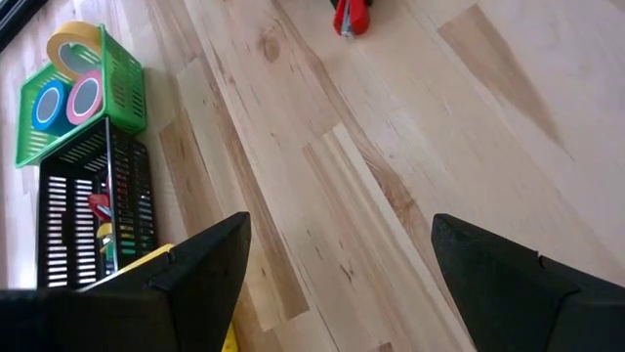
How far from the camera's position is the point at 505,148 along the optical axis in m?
0.20

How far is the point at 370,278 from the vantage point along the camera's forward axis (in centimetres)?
21.6

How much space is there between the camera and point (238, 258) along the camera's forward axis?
0.09 meters

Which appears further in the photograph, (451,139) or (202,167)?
(202,167)

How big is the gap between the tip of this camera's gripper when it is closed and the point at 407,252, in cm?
11.7

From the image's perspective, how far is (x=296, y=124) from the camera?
0.27m

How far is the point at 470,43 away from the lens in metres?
0.22

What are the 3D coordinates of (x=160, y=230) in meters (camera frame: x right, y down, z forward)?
(-0.151, 0.050, 0.308)

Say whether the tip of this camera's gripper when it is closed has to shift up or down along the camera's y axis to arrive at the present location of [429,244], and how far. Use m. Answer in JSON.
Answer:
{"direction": "down", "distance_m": 0.024}

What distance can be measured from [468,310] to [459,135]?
15.3cm

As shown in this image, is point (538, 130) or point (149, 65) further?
point (149, 65)

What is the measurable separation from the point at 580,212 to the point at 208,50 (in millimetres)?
343

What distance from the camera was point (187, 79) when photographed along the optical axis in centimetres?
33.7

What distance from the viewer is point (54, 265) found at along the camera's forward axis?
298 millimetres

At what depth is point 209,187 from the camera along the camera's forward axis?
294 mm

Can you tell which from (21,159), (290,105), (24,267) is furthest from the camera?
(24,267)

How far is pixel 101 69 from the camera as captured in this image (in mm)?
322

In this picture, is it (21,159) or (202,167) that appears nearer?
(202,167)

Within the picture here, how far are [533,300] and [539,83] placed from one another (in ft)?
0.62

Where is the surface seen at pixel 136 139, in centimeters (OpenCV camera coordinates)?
(-20.0, -4.4, 35.2)

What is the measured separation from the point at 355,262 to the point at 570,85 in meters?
0.17

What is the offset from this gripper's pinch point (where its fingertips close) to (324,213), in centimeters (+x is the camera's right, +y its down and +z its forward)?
(-0.3, 0.7, 13.1)

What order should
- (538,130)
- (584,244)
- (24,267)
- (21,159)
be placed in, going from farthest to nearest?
(24,267)
(21,159)
(538,130)
(584,244)

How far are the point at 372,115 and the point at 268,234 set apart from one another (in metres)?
0.12

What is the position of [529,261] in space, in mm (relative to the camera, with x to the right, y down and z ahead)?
(48, 18, 70)

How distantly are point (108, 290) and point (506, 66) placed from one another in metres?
0.24

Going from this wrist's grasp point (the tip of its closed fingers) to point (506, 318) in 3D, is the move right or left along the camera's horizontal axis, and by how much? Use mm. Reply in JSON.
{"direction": "right", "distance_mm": 33}
